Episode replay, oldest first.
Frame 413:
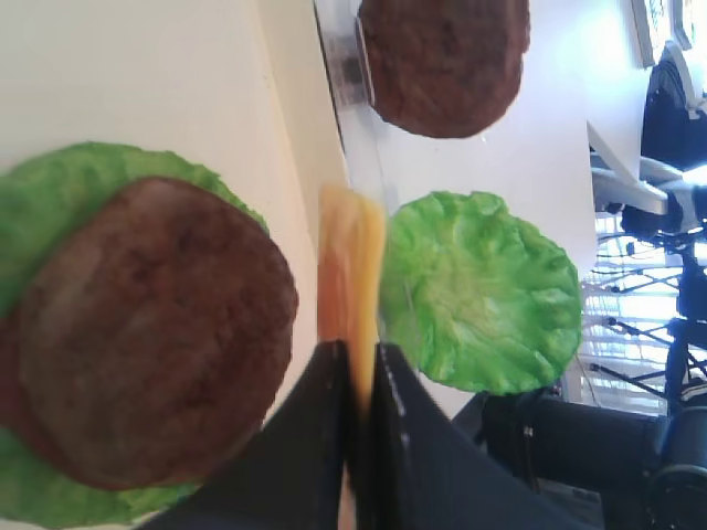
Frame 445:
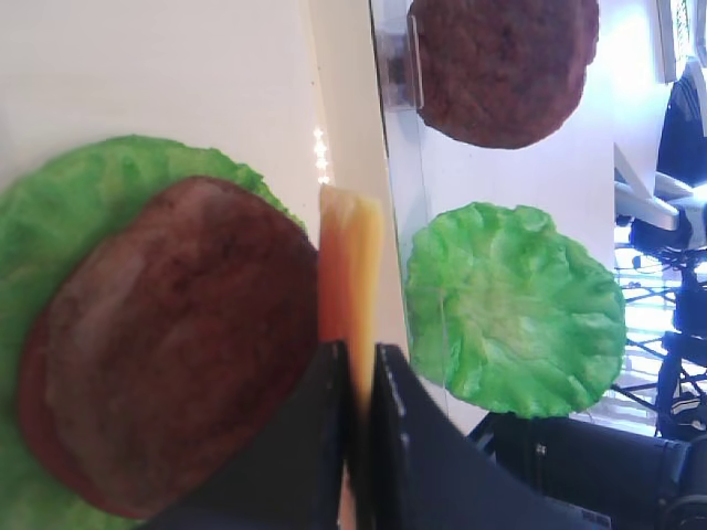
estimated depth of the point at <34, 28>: 0.148 m
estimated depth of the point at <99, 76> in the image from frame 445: 0.162 m
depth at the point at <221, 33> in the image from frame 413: 0.224 m
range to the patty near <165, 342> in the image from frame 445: 0.135 m
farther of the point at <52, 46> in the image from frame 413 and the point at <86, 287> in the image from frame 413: the point at <52, 46> in the image from frame 413
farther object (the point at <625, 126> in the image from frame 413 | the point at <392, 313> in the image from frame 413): the point at <625, 126> in the image from frame 413
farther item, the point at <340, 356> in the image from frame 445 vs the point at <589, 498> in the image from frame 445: the point at <589, 498> in the image from frame 445
